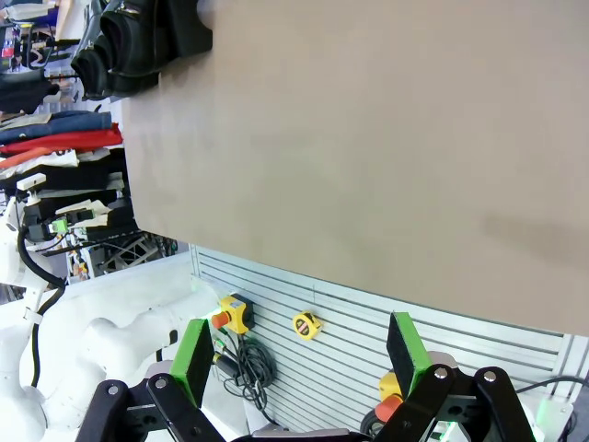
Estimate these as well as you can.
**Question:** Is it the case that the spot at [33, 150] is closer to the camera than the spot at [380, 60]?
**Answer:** no

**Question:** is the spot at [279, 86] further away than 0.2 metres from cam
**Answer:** yes

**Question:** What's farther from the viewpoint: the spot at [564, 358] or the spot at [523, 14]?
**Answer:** the spot at [564, 358]

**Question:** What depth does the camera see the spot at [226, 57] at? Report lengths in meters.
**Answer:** 0.496 metres

